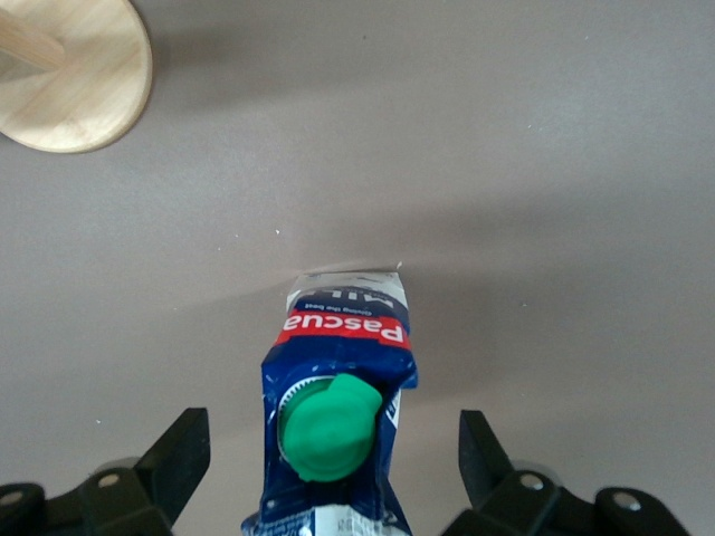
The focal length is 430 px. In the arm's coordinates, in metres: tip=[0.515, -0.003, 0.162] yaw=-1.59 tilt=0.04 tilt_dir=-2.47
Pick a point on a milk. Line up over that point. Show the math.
Milk: at (341, 391)
Spot straight below the gripper: (333, 436)
Error right in the image ≈ 0.003 m
Error up in the image ≈ 0.027 m
Image right, in the arm's axes = (cos(yaw), sin(yaw)) = (cos(-1.59), sin(-1.59)) = (-0.019, -1.000)
Image up, in the arm's axes = (-sin(yaw), cos(yaw)) = (1.000, -0.019)
Move = error right × image right + error up × image up = 0.003 × (-0.019, -1.000) + 0.027 × (1.000, -0.019) = (0.027, -0.004) m
Target = tip + move = (0.515, -0.003) + (0.027, -0.004) = (0.542, -0.007) m
Length of the move = √(0.027² + (-0.004)²) = 0.027 m
Lined up before moving (within 0.02 m)? 0.027 ≥ 0.02, so no
